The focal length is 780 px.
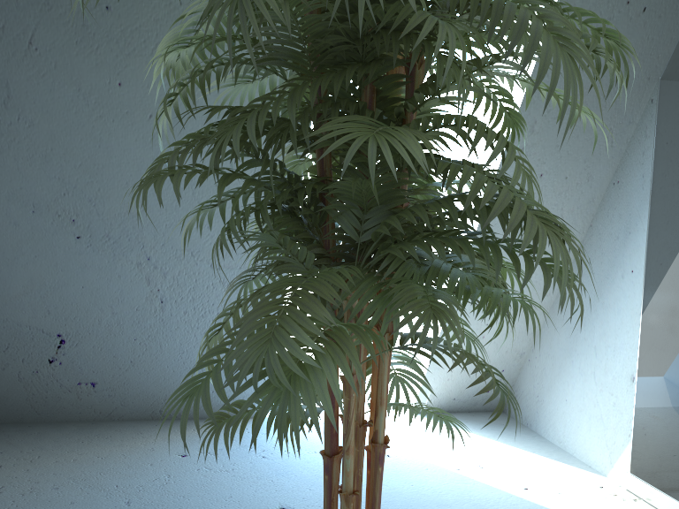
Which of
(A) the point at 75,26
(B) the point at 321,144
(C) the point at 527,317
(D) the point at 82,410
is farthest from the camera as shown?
(D) the point at 82,410

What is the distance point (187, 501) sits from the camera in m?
2.38

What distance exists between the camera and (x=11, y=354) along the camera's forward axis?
2892 millimetres

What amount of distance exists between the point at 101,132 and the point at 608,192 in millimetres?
1730

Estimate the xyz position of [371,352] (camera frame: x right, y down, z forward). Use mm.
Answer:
(47, 142, 1131)

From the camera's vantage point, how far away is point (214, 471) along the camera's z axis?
8.72 ft

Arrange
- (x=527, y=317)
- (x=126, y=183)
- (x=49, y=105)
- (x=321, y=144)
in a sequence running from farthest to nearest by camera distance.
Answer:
(x=126, y=183)
(x=49, y=105)
(x=321, y=144)
(x=527, y=317)

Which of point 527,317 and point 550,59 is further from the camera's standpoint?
point 527,317

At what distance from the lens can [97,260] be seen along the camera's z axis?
2666 millimetres

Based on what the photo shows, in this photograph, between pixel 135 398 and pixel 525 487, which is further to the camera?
pixel 135 398

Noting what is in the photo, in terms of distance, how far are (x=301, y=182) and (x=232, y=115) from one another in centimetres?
19

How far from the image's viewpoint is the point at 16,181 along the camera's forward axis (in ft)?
7.93

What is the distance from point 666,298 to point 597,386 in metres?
0.51

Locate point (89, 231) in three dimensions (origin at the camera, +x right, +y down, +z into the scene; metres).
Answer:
(-0.82, -0.07, 2.58)

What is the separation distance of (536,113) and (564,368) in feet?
3.50

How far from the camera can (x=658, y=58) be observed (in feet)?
8.14

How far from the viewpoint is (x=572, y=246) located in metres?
1.08

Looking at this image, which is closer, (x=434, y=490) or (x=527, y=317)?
(x=527, y=317)

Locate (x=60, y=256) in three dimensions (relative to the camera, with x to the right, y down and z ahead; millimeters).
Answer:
(-931, 8, 2631)

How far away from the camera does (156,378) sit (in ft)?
10.2

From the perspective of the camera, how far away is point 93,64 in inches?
87.1

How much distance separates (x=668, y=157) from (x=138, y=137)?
5.40ft

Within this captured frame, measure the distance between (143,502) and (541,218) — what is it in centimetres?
169
